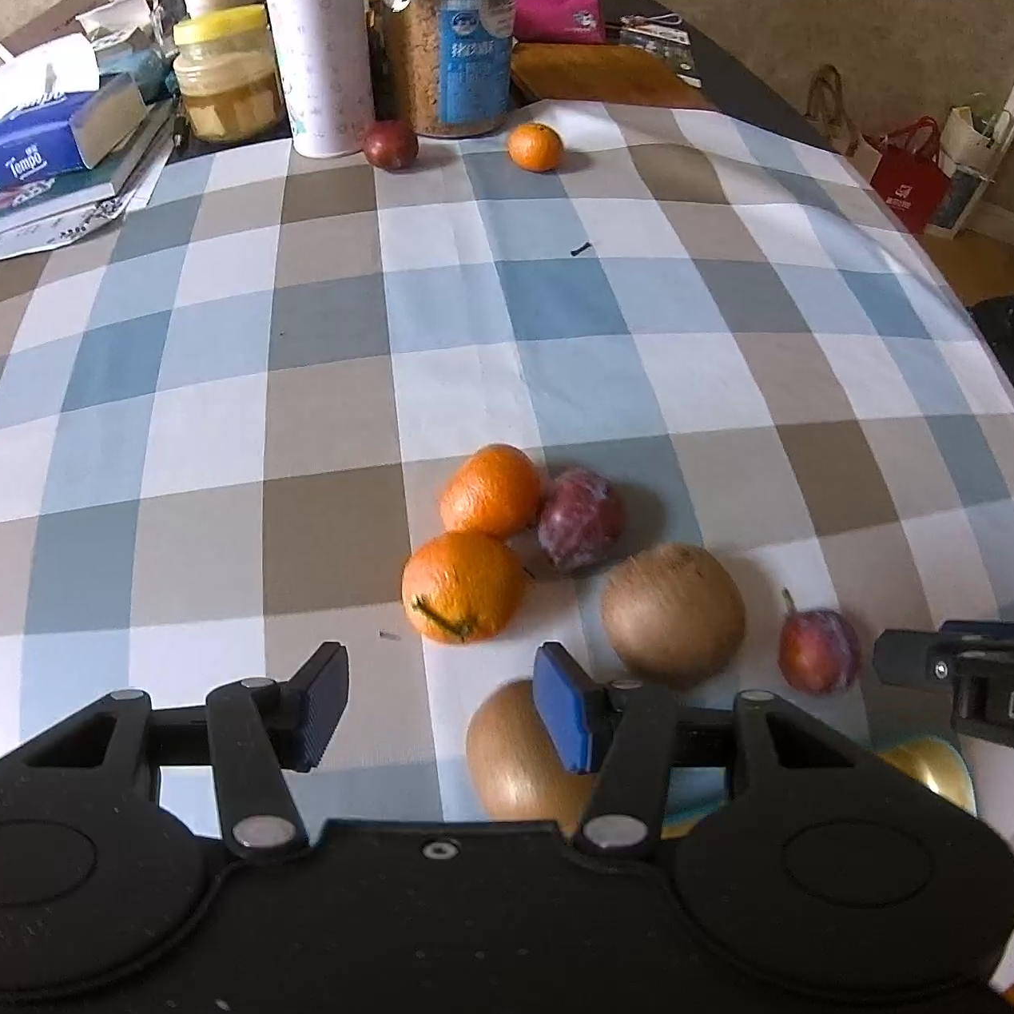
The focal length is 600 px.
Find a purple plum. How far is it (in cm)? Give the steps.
Location: (580, 518)
Edges: (567, 572), (595, 471)
Size in pixels = √((595 − 567)² + (572 − 471)²) = 105 px
Physical size ≈ 4.1 cm
Distance from the camera = focal length × physical size / size in pixels = 600 × 4.1 / 105 = 23.4 cm
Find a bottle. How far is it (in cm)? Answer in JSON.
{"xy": [323, 73], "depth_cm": 31.4}
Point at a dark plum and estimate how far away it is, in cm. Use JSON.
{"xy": [390, 144], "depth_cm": 34.3}
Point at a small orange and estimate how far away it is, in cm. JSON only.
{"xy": [534, 146], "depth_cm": 34.5}
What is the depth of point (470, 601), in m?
0.201
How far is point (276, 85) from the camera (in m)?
0.371
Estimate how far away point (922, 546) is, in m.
0.242
